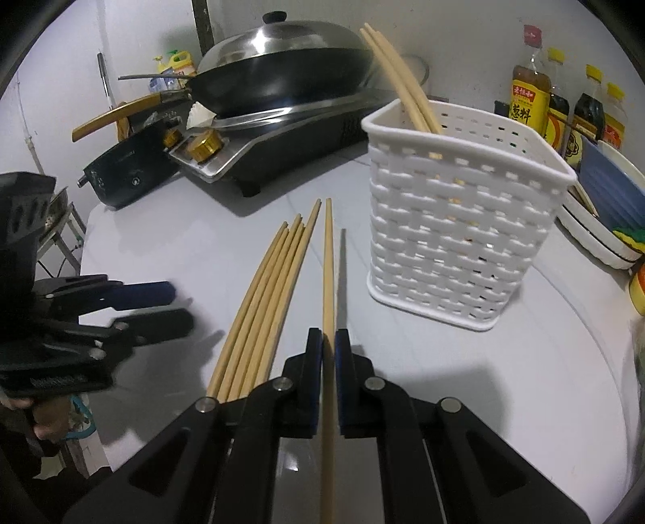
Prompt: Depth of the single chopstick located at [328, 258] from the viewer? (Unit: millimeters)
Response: 165 millimeters.

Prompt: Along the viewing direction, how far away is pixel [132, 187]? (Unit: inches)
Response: It's about 14.2 inches away.

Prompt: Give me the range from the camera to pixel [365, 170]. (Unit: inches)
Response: 12.1 inches from the camera.

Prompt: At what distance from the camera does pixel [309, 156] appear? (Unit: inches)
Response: Maybe 12.6 inches.

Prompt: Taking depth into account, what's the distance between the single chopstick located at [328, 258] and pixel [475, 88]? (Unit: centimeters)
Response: 48.5 centimeters or so.

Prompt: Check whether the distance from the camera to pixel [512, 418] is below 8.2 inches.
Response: yes

